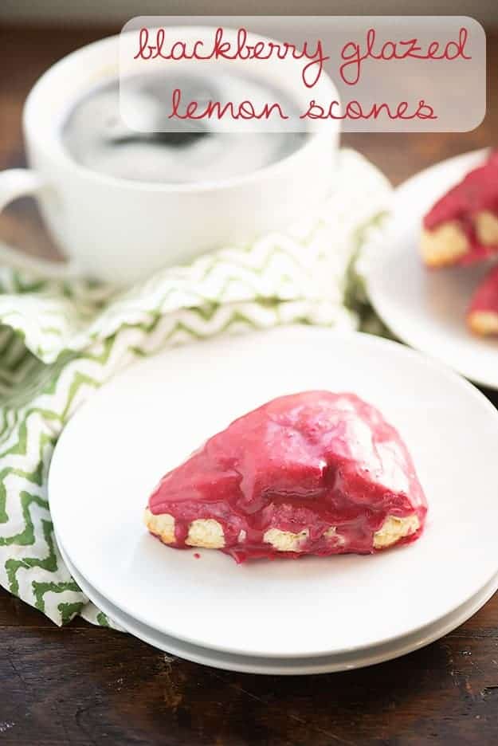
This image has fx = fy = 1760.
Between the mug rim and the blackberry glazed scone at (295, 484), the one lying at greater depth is the mug rim.
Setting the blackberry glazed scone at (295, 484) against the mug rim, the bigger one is the mug rim.
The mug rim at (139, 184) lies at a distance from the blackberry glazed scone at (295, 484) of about 6.6 inches.
